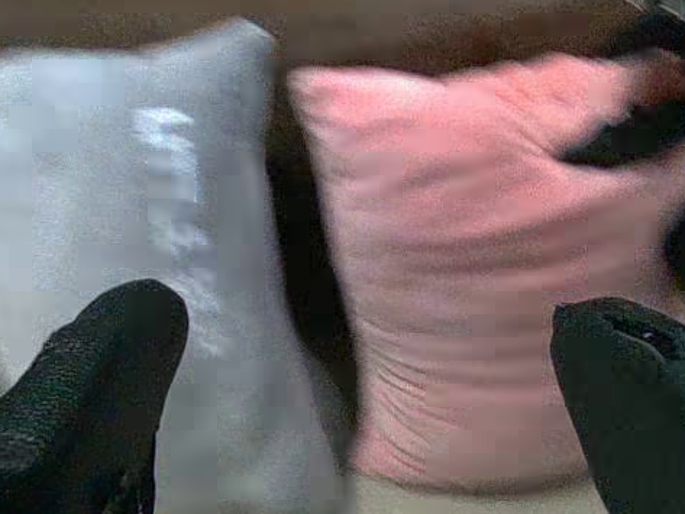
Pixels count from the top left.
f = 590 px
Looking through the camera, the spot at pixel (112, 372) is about 7.1cm away.
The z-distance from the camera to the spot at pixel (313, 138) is 35.9cm.
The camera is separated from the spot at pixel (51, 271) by 34.4cm.
